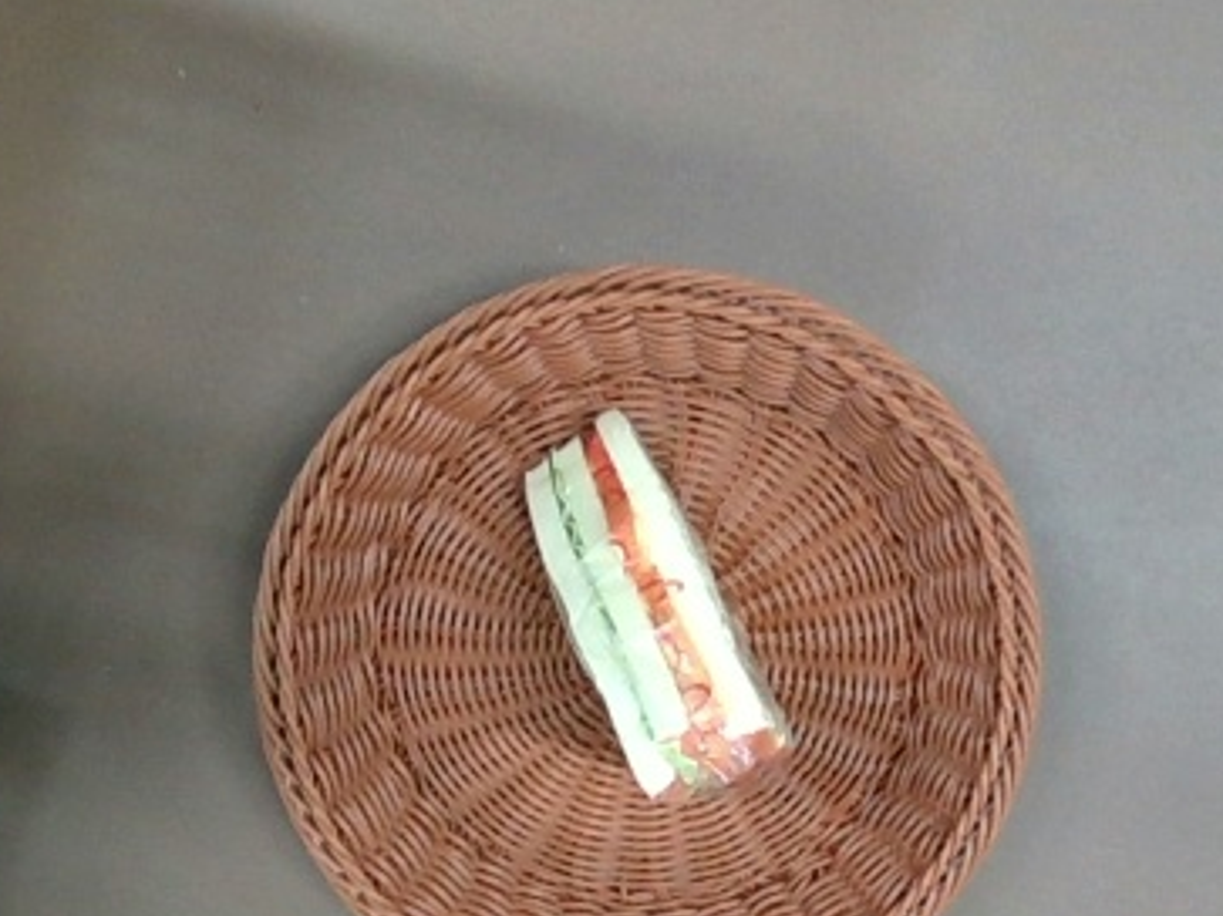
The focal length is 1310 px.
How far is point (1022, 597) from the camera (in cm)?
48.1
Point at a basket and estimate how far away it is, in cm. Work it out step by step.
Pixel: (453, 776)
Endpoints: (257, 653), (1039, 653)
Span in the image = 1039 - 257 = 782 px
Physical span ≈ 29.3 cm
Depth = focal length * physical span / span in the image = 1310 * 29.3 / 782 = 49.1 cm
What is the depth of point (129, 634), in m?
0.538
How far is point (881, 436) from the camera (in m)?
0.489
